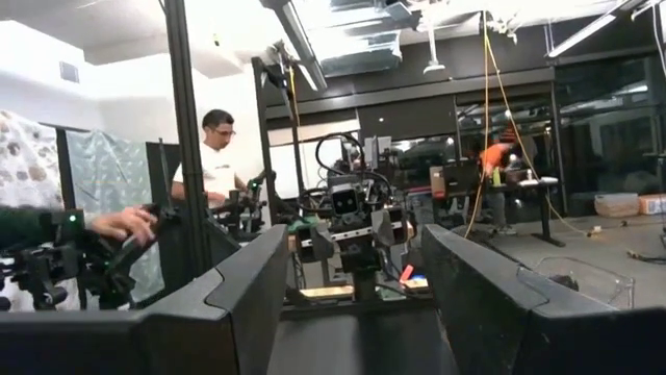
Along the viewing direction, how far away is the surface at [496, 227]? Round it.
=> Roughly 178 in.
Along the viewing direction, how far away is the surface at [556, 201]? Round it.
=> Roughly 180 in.
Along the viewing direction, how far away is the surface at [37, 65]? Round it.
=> Roughly 124 in.
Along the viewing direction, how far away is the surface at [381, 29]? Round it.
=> Roughly 149 in.
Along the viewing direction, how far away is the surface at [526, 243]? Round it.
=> Roughly 166 in.
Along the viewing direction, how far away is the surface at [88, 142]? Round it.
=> Roughly 128 in.
